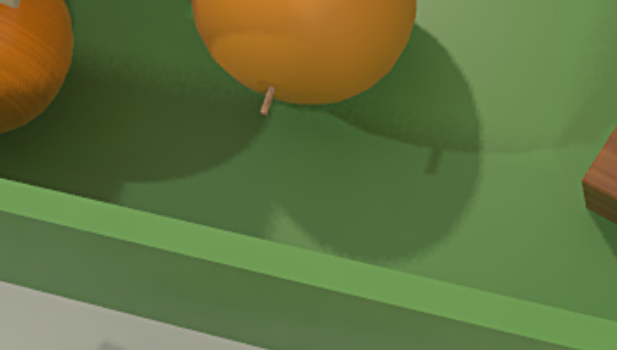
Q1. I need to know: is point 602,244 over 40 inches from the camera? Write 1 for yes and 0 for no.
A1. 0

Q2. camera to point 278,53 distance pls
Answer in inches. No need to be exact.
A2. 18 inches

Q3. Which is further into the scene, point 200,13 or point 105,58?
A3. point 105,58

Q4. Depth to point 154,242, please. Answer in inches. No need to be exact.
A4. 15 inches

